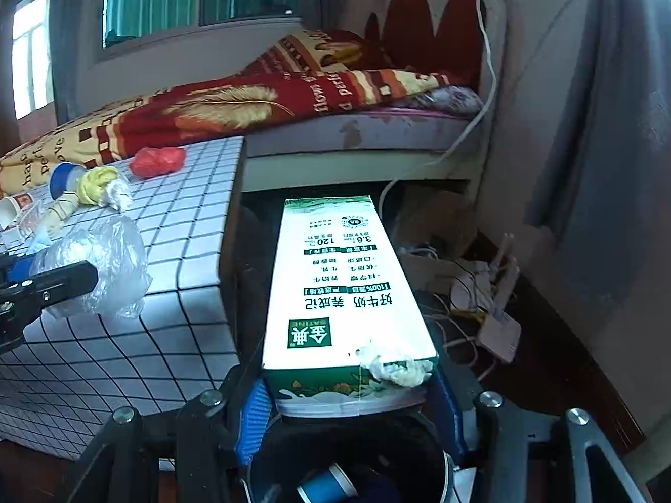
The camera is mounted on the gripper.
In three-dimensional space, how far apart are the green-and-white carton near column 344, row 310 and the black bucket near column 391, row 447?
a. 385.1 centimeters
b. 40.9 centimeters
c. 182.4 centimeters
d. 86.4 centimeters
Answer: b
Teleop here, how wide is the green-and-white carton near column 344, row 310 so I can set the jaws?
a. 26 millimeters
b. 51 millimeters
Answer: b
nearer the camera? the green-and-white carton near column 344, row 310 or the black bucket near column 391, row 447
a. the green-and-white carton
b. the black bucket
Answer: a
